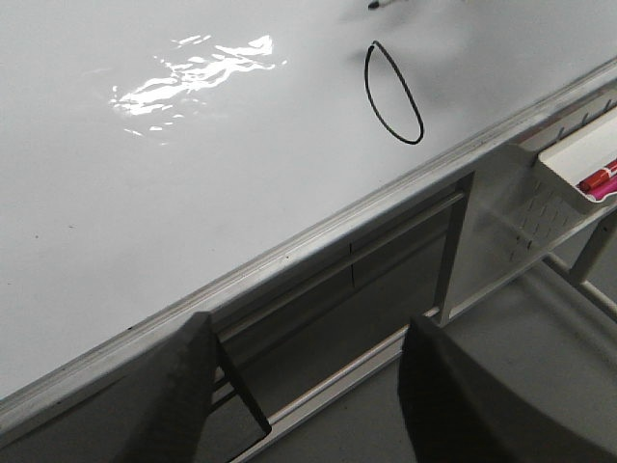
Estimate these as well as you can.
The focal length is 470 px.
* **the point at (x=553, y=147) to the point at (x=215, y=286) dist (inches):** 17
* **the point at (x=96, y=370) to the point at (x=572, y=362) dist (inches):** 44
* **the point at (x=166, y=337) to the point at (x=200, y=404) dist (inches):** 9
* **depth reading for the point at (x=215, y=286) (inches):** 13
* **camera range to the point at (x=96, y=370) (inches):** 12
